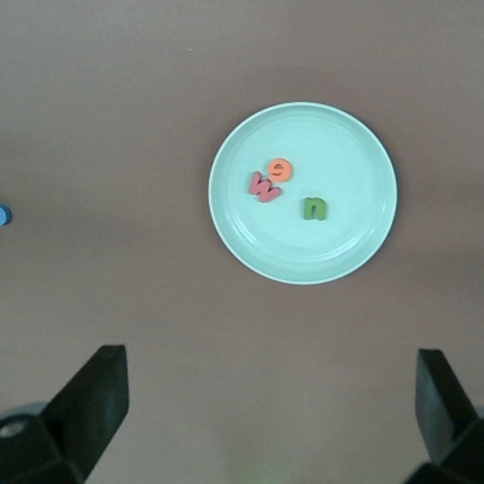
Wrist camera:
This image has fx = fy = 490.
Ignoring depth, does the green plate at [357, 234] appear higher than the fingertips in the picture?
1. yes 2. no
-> 1.
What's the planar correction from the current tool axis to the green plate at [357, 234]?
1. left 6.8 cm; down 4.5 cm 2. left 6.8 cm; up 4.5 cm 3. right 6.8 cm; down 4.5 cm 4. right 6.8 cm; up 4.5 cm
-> 3.
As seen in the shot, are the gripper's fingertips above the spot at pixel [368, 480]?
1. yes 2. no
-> 1.
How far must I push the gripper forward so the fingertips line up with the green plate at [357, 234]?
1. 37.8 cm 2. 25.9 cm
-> 1.
